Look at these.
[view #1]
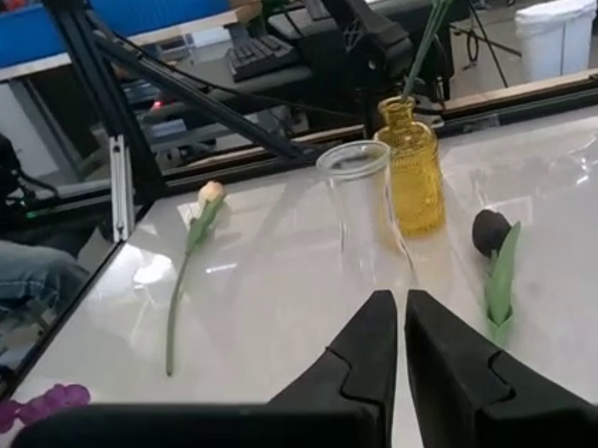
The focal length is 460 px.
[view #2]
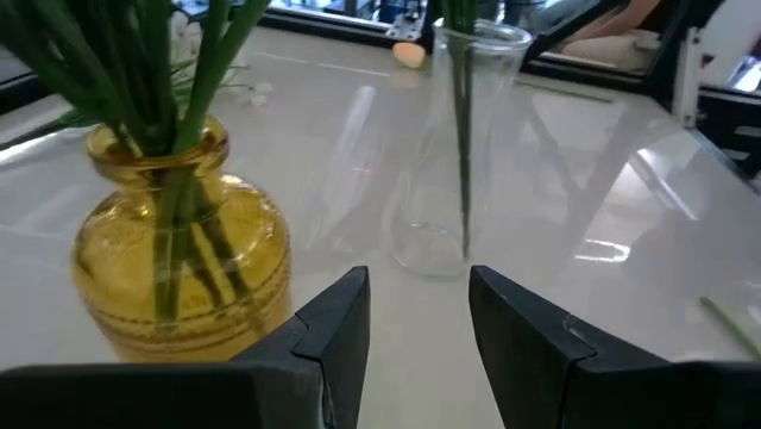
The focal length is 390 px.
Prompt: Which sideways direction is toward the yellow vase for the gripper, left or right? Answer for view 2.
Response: Left.

